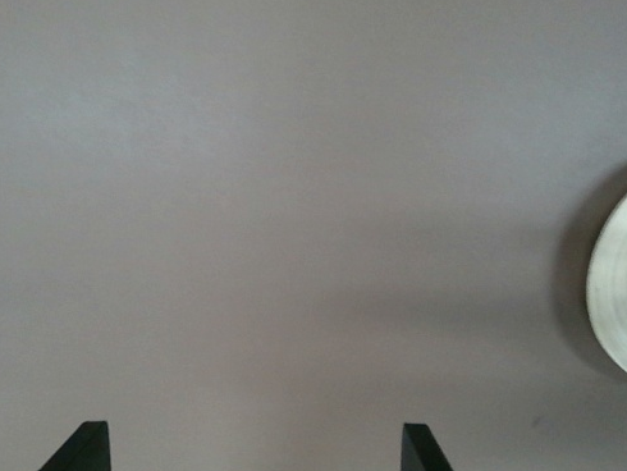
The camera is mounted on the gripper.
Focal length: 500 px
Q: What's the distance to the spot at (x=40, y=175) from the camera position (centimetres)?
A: 58.8 cm.
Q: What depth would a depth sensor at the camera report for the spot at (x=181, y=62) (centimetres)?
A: 57.7 cm.
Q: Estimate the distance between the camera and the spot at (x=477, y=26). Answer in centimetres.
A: 58.7 cm.
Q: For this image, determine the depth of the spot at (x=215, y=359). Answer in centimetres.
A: 62.8 cm.
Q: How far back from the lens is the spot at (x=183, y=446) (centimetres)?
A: 64.4 cm.
